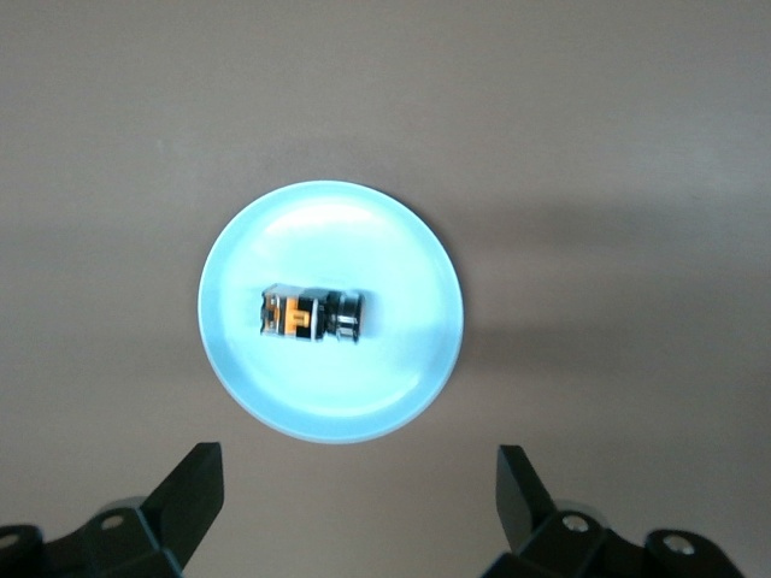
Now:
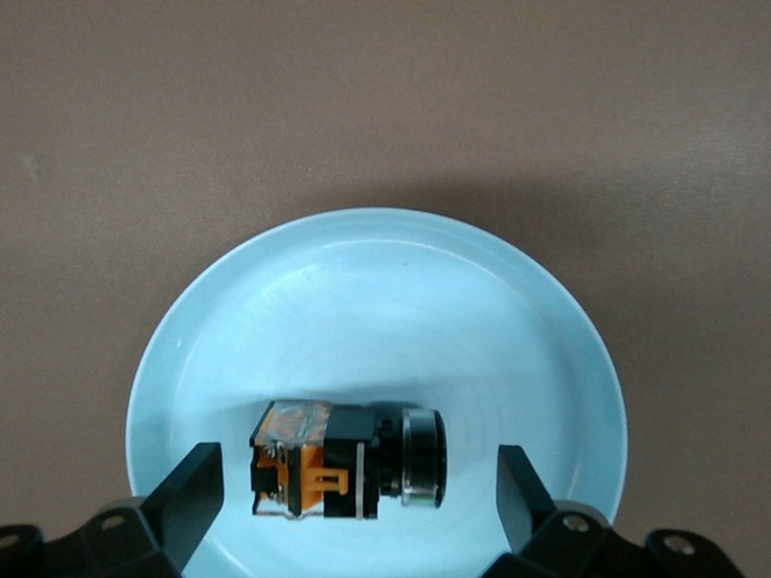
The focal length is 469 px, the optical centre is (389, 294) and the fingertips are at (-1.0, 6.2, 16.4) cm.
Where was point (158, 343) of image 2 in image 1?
[219, 245]
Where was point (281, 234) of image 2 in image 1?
[288, 191]
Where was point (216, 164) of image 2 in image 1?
[257, 151]
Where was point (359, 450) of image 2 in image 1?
[315, 303]
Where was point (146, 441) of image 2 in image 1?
[208, 298]
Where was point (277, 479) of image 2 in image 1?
[274, 316]
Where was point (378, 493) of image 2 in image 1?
[325, 330]
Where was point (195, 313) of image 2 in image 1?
[240, 230]
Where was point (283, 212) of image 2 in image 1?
[291, 179]
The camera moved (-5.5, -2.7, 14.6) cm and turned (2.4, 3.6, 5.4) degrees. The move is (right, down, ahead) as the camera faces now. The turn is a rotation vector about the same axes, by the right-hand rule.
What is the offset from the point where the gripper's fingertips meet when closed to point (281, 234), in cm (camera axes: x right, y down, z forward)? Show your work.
Same point in image 1: (288, 191)
Lens distortion: small
Without the rotation = (288, 191) rotated by (-2.4, -3.6, -5.4) degrees = (249, 221)
Disparity in x = 249 − 281 = -32 px
Pixels from centre = 249 − 389 = -140 px
Depth = (focal length × move right − pixels from centre × move ahead) / disparity = (469 × (-5.5) − (-140) × 14.6) / (-32) = (-2579.5 − (-2044)) / (-32) = -535.5 / (-32) = 16.7 cm
Right of the camera = (x − centre x) × depth / focal length = (281 − 389) × 16.7 / 469 = -3.8 cm
Down from the camera = (y − centre y) × depth / focal length = (234 − 294) × 16.7 / 469 = -2.1 cm
From the fingertips = (right, down, depth) − fingertips = (-3.8, -2.1, 16.7) − (-1.0, 6.2, 16.4) = (-2.8, -8.3, 0.3) cm
Would closing now pinch that exact spot? no
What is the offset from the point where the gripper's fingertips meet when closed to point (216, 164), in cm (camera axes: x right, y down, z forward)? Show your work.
Same point in image 1: (257, 151)
Lens distortion: small
Without the rotation = (257, 151) rotated by (-2.4, -3.6, -5.4) degrees = (214, 184)
Disparity in y = 184 − 164 = 20 px
Pixels from centre = 184 − 294 = -110 px
Depth = (focal length × move down − pixels from centre × move ahead) / disparity = (469 × (-2.7) − (-110) × 14.6) / 20 = (-1266.3 − (-1606)) / 20 = 339.7 / 20 = 17.0 cm
Right of the camera = (x − centre x) × depth / focal length = (216 − 389) × 17.0 / 469 = -6.3 cm
Down from the camera = (y − centre y) × depth / focal length = (164 − 294) × 17.0 / 469 = -4.7 cm
From the fingertips = (right, down, depth) − fingertips = (-6.3, -4.7, 17.0) − (-1.0, 6.2, 16.4) = (-5.3, -10.9, 0.6) cm
Would closing now pinch that exact spot? no
